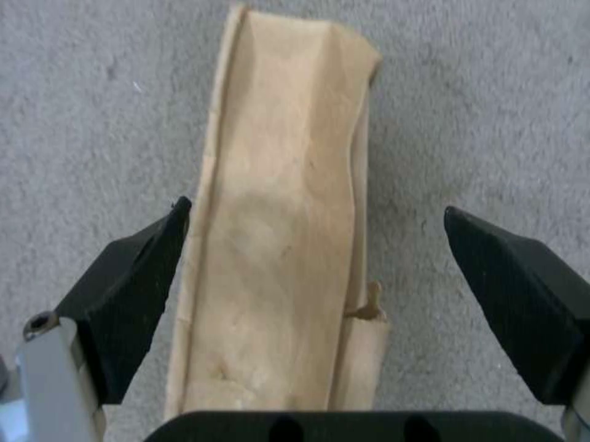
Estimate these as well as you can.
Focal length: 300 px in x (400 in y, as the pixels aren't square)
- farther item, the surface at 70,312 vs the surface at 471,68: The surface at 471,68
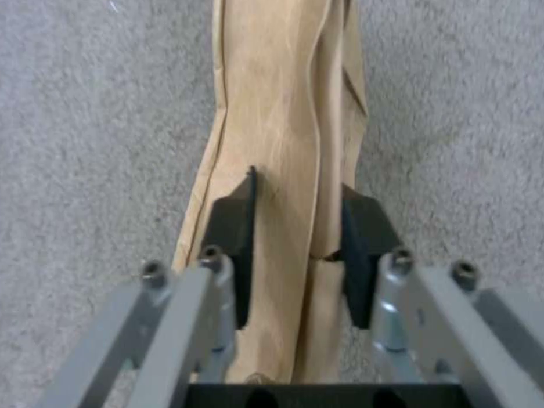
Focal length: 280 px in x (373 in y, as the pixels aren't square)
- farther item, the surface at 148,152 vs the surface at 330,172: The surface at 148,152
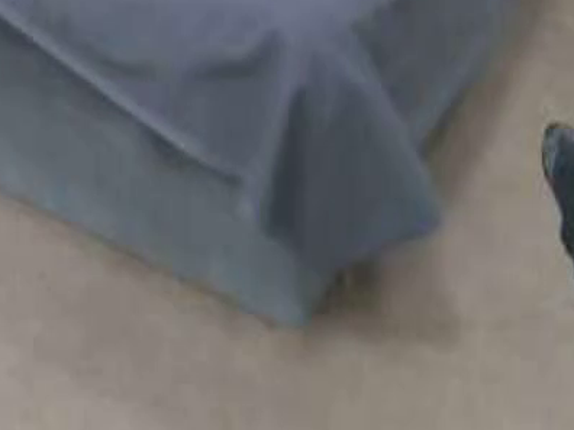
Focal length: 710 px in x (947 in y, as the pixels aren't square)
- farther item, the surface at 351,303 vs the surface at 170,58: The surface at 351,303
